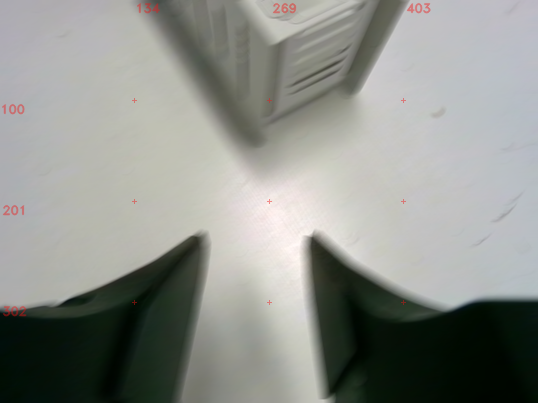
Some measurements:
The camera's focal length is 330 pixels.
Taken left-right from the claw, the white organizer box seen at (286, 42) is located 1.5 centimeters right.
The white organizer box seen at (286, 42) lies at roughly 18.6 centimeters from the camera.
